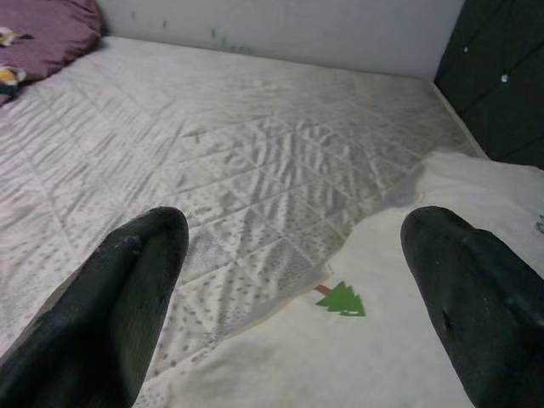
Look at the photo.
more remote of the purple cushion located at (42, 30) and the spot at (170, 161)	The purple cushion located at (42, 30).
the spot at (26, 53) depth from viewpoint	1013 millimetres.
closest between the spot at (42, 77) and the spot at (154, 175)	The spot at (154, 175).
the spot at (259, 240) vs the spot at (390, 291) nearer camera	The spot at (390, 291).
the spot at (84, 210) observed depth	593 millimetres.
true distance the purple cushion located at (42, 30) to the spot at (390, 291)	1311 millimetres.
